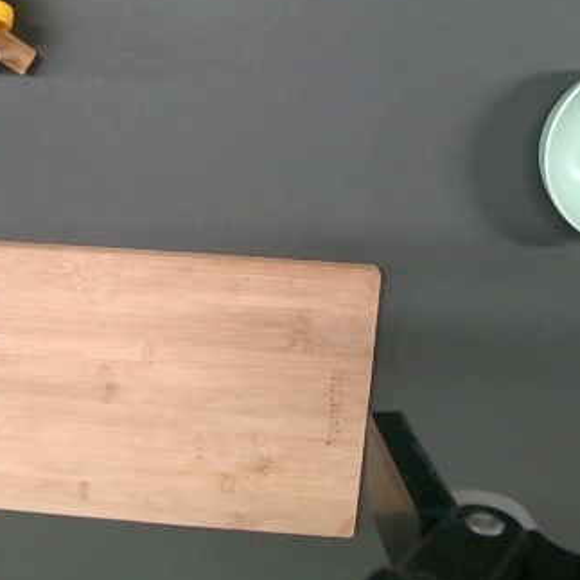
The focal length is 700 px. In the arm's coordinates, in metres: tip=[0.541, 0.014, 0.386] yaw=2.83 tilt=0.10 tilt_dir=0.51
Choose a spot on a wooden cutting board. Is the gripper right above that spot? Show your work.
Wooden cutting board: at (160, 386)
Spot straight below the gripper: (234, 193)
Gap right in the picture ≈ -0.061 m
Gap up in the picture ≈ -0.158 m
Picture right, in the arm's axes = (cos(yaw), sin(yaw)) = (cos(2.83), sin(2.83)) = (-0.952, 0.307)
Picture up, in the arm's axes = (-sin(yaw), cos(yaw)) = (-0.307, -0.952)
Move = gap right × picture right + gap up × picture up = -0.061 × (-0.952, 0.307) + (-0.158) × (-0.307, -0.952) = (0.107, 0.132) m
Goal = tip + move = (0.541, 0.014) + (0.107, 0.132) = (0.648, 0.146) m
Distance to move = √(0.107² + 0.132²) = 0.170 m
Lined up (within 0.02 m)? 0.170 ≥ 0.02, so no
